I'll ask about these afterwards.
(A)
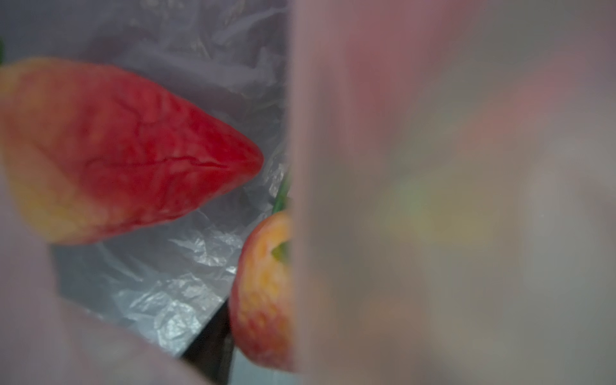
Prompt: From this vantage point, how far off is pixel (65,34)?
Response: 7.1 centimetres

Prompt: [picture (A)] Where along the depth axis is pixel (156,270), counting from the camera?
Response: 9.9 centimetres

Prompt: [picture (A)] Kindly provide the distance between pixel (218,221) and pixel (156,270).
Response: 3.3 centimetres

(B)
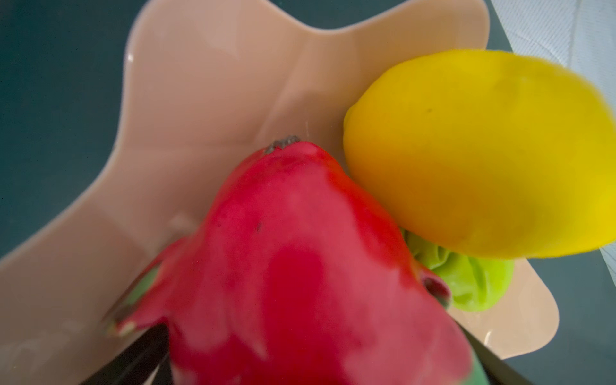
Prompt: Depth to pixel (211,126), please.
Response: 7.6 centimetres

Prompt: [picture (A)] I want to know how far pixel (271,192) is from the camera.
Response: 11.4 centimetres

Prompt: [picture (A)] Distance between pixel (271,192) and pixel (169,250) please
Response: 5.3 centimetres

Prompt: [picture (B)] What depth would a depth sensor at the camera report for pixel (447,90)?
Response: 6.6 centimetres

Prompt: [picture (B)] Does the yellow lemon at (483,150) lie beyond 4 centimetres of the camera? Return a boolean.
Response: true

